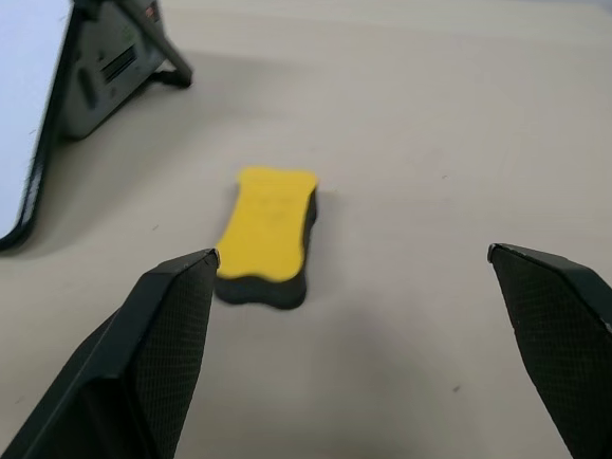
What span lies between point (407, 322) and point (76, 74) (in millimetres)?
200

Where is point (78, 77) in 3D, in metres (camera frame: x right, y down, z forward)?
(-0.117, -0.078, 0.213)

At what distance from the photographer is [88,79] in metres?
0.220

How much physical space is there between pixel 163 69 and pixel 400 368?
0.836 feet

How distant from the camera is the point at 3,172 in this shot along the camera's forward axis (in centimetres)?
17.0

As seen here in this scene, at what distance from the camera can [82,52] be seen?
0.692 feet

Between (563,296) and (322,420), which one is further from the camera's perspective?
(322,420)

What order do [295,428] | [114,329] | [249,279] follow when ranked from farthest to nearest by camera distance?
[249,279]
[295,428]
[114,329]

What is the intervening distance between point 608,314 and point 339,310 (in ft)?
0.326

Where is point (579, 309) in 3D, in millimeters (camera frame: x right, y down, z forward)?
(46, 13, 69)

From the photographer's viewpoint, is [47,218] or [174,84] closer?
[47,218]

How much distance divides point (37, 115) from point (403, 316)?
0.559 feet

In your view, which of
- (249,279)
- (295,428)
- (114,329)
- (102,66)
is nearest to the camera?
(114,329)

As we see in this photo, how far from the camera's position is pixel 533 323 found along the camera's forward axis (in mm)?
83

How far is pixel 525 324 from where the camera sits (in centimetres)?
8.6

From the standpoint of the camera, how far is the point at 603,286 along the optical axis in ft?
0.233

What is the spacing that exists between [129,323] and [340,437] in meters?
0.079

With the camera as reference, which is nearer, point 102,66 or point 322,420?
point 322,420

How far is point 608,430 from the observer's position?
63mm

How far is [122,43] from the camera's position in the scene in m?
0.239

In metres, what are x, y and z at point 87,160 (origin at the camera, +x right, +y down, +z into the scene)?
(-0.115, -0.036, 0.218)

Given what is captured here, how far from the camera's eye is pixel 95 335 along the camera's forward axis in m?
0.065

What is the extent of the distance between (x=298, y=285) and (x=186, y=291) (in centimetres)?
7.7
